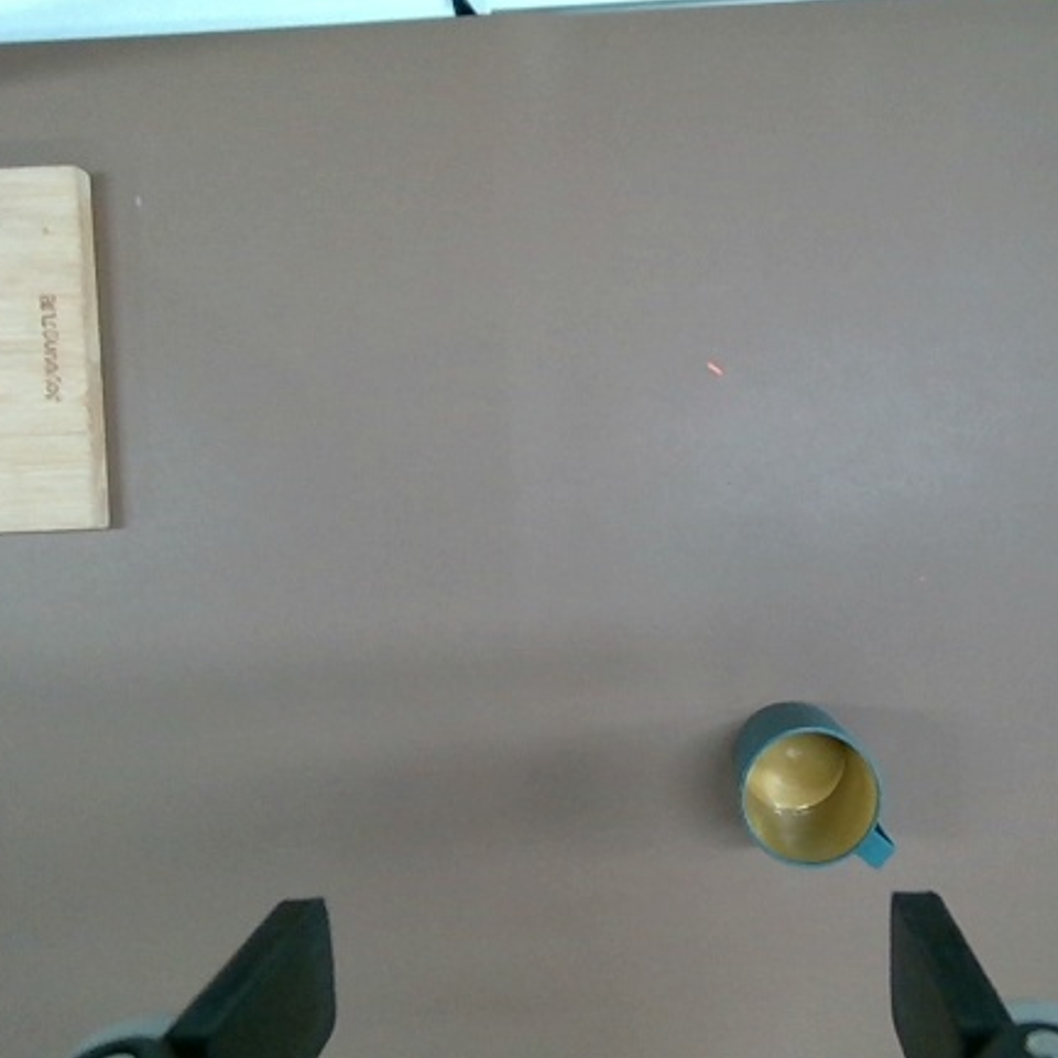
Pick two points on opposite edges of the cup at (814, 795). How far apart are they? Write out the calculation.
Real span ~ 9.9 cm
Edges: (814, 706), (814, 865)
Span in the image = 865 - 706 = 159 px
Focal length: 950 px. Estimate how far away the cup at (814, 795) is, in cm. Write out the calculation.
Distance from the camera = focal length * real span / span in the image = 950 * 9.9 / 159 = 59.2 cm
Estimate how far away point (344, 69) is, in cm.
62.0
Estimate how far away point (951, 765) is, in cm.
62.9
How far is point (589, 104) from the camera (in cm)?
61.7
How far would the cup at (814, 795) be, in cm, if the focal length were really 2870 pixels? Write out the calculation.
Distance from the camera = focal length * real span / span in the image = 2870 * 9.9 / 159 = 178.7 cm
